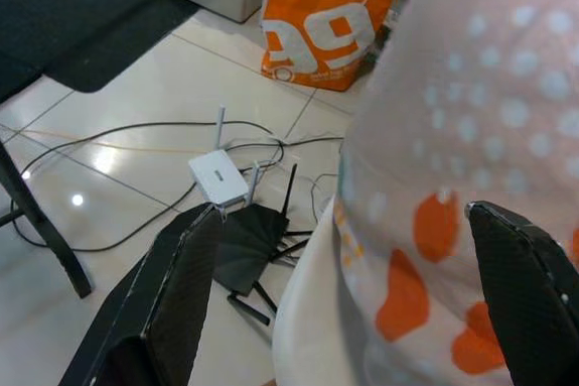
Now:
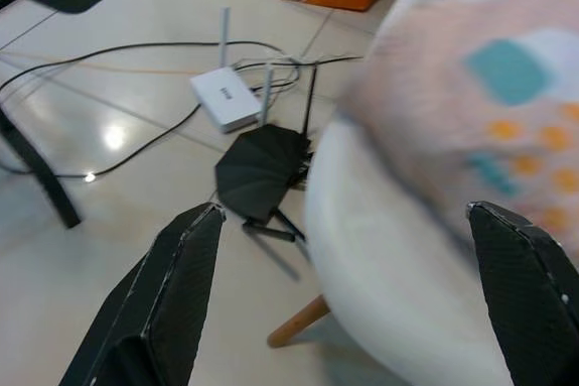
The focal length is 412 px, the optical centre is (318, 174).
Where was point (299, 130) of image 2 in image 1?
[279, 209]
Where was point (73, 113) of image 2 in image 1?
[86, 190]
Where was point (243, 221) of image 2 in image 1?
[228, 293]
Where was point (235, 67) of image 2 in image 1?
[227, 147]
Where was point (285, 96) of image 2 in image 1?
[269, 176]
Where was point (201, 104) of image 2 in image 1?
[197, 183]
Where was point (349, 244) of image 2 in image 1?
[301, 367]
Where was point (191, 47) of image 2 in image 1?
[190, 127]
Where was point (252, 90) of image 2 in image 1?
[241, 171]
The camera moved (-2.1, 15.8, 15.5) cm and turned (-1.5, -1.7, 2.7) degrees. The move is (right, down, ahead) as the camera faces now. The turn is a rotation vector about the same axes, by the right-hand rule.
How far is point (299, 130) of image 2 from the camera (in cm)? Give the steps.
In image 1: (279, 209)
Lens distortion: small
Without the rotation = (279, 209) rotated by (1.5, 1.7, -2.7) degrees = (293, 200)
Shift in y = 200 - 130 = 70 px
Pixels from centre = 200 - 174 = 26 px
Depth = (focal length × move down - pixels from centre × move ahead) / shift = (412 × 15.8 - 26 × 15.5) / 70 = (6509.6 - 403) / 70 = 6106.6 / 70 = 87.2 cm
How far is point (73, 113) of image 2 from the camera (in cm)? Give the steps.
In image 1: (86, 190)
Lens distortion: small
Without the rotation = (86, 190) rotated by (1.5, 1.7, -2.7) degrees = (103, 189)
Shift in y = 189 - 113 = 76 px
Pixels from centre = 189 - 174 = 15 px
Depth = (focal length × move down - pixels from centre × move ahead) / shift = (412 × 15.8 - 15 × 15.5) / 76 = (6509.6 - 232.5) / 76 = 6277.1 / 76 = 82.6 cm
